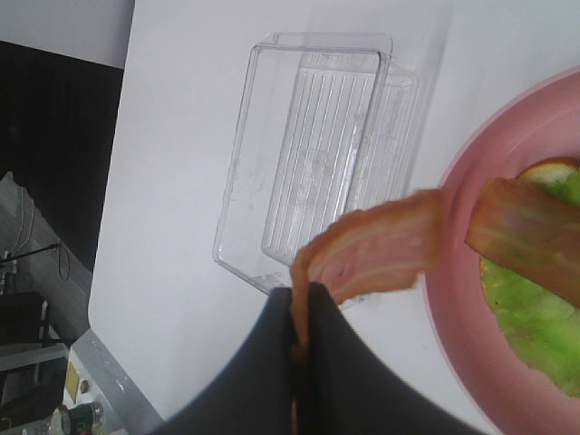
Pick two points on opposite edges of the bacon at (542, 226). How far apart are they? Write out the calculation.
Real size ≈ 4.2 cm
Edges: (517, 272), (557, 199)
Size in the image = √((557 − 517)² + (272 − 199)²) = 83 px
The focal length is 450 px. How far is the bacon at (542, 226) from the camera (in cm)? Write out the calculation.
Distance from the camera = focal length × real size ÷ size in the image = 450 × 4.2 ÷ 83 = 22.8 cm
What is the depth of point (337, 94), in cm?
36.6
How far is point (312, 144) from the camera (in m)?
0.383
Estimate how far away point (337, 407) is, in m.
0.066
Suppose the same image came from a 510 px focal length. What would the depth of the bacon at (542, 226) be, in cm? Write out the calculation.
Distance from the camera = focal length × real size ÷ size in the image = 510 × 4.2 ÷ 83 = 25.8 cm
